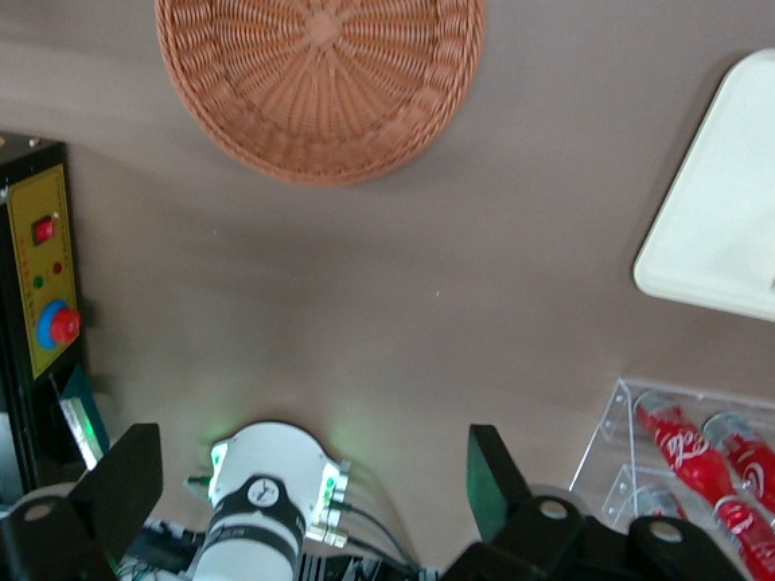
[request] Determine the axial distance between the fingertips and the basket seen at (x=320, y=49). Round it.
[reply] Ignoring sideways offset, the basket seen at (x=320, y=49) is ahead of the fingertips along the gripper's axis by 39 cm.
